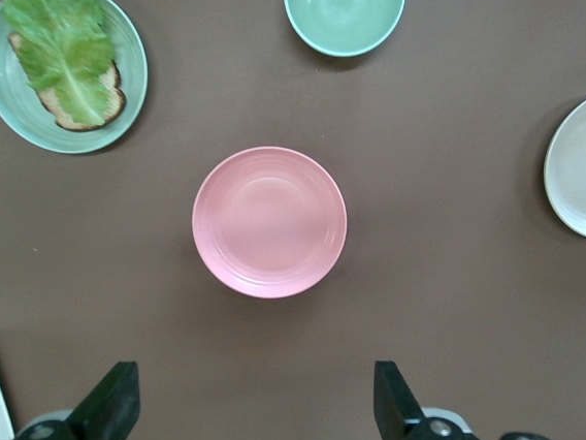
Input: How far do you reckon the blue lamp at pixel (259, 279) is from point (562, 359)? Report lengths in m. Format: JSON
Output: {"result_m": null}
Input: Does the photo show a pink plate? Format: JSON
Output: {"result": true}
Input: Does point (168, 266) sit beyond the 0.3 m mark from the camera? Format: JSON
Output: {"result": true}
